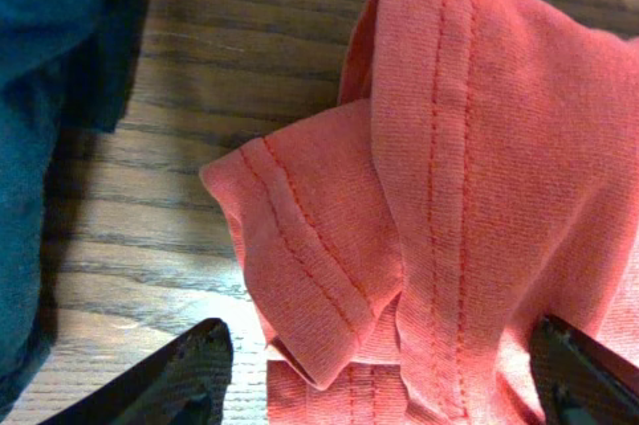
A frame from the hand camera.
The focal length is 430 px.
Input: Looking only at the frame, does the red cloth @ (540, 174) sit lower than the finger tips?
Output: No
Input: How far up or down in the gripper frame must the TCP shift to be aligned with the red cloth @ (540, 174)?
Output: Up by 0.038 m
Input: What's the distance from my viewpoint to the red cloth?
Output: About 0.082 m
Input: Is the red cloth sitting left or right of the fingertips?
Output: Right
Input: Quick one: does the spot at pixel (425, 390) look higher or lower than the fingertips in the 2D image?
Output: Lower
